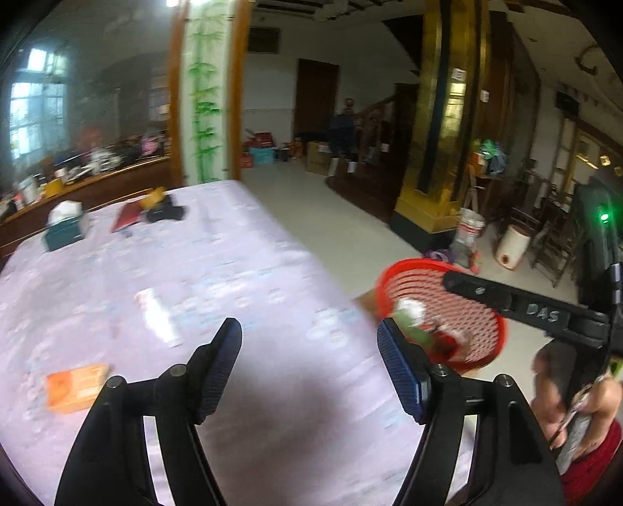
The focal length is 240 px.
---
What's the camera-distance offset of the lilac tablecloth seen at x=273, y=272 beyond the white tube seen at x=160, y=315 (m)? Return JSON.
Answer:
{"value_m": 0.08}
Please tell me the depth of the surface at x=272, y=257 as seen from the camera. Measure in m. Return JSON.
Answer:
{"value_m": 0.38}
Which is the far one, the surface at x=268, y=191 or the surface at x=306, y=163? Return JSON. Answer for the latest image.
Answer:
{"value": "surface at x=306, y=163"}
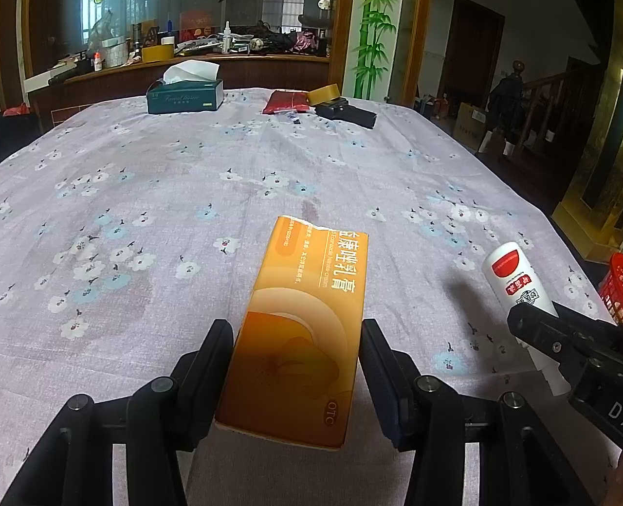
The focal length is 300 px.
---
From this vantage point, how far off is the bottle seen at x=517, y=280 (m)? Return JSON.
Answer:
{"value_m": 0.14}
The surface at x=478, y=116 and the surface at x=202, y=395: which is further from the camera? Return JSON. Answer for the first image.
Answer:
{"value": "surface at x=478, y=116"}
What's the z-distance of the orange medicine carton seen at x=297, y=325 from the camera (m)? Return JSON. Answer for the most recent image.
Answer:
{"value_m": 0.11}
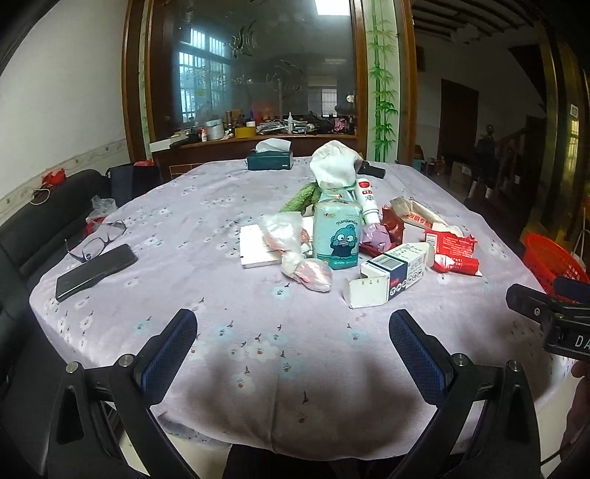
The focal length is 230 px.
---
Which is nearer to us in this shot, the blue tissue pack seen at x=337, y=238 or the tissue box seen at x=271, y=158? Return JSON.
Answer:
{"value": "blue tissue pack"}
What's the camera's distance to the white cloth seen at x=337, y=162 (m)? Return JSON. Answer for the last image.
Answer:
{"value_m": 0.27}
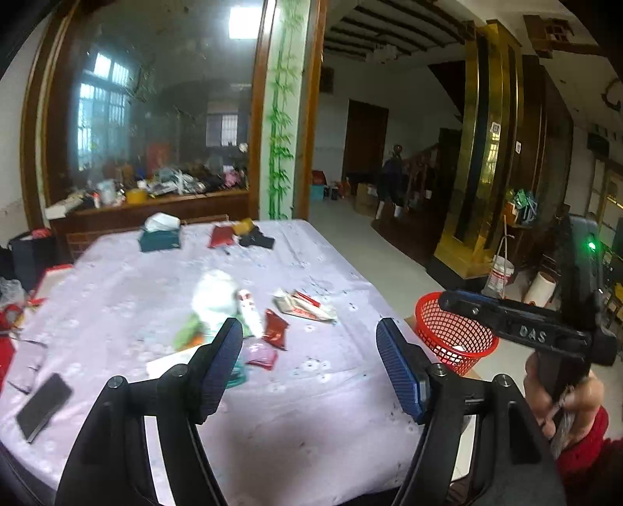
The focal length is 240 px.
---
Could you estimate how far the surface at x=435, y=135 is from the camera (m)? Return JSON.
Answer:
{"value_m": 4.16}
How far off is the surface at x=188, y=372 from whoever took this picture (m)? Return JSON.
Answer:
{"value_m": 0.08}
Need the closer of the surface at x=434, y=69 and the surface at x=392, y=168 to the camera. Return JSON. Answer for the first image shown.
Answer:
{"value": "surface at x=434, y=69"}
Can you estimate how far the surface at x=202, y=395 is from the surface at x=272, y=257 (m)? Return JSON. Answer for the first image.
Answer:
{"value_m": 0.32}
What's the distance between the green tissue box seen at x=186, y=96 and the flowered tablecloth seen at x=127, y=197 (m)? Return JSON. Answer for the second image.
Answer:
{"value_m": 0.33}
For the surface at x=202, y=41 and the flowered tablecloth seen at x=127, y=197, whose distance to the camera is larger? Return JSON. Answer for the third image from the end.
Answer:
{"value": "surface at x=202, y=41"}
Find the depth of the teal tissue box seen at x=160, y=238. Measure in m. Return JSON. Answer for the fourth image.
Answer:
{"value_m": 0.65}
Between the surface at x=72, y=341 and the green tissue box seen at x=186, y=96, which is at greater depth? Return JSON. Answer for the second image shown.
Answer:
{"value": "green tissue box seen at x=186, y=96"}
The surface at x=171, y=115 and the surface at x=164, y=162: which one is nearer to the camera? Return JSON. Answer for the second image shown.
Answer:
{"value": "surface at x=164, y=162"}
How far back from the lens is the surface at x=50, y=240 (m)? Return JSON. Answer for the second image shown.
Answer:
{"value_m": 0.20}
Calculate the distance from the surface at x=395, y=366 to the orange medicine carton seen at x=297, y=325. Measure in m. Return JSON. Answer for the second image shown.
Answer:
{"value_m": 0.04}
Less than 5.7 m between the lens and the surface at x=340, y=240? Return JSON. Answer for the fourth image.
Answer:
{"value": true}
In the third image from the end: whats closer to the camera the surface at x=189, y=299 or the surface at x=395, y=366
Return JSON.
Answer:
{"value": "surface at x=395, y=366"}
